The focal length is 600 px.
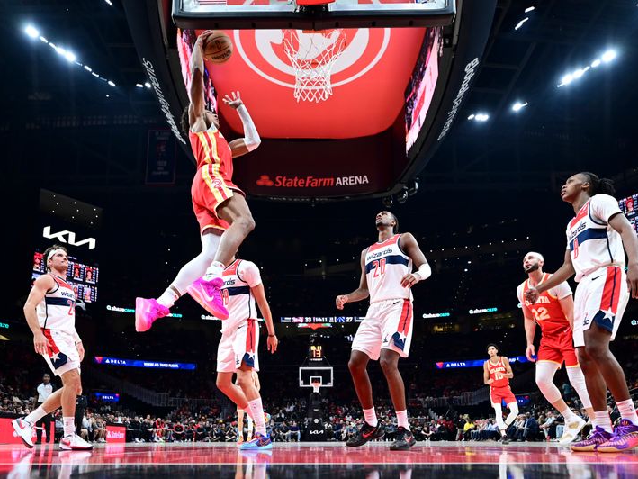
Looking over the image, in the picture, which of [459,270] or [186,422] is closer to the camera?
[186,422]

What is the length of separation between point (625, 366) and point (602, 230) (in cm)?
2462

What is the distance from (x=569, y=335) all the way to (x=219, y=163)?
15.0 ft

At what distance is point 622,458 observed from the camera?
129 inches

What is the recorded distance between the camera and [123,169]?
24.0 meters

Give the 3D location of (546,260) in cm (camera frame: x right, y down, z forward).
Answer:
(1104, 103, 2883)

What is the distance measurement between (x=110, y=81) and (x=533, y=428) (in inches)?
608

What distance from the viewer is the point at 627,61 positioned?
63.5 ft

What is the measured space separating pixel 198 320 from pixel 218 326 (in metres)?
1.25

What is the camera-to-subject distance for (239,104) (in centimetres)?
467

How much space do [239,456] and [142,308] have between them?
3.72 feet

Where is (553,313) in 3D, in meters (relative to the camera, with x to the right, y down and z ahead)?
(2.69, 0.85, 6.80)

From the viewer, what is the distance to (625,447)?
4.06 metres

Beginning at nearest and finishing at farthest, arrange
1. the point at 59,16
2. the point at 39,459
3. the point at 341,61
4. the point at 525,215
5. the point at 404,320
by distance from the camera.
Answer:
the point at 39,459 → the point at 404,320 → the point at 341,61 → the point at 59,16 → the point at 525,215

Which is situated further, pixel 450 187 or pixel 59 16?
pixel 450 187

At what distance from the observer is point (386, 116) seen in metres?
7.56

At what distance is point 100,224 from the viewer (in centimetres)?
2828

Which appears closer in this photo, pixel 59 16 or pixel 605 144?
pixel 59 16

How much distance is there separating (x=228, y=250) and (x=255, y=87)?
361 cm

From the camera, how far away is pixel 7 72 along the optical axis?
64.7 ft

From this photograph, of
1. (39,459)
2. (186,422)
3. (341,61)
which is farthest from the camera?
(186,422)

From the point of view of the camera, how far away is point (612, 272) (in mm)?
4222

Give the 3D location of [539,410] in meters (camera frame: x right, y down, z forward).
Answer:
(8.30, 6.42, 22.39)
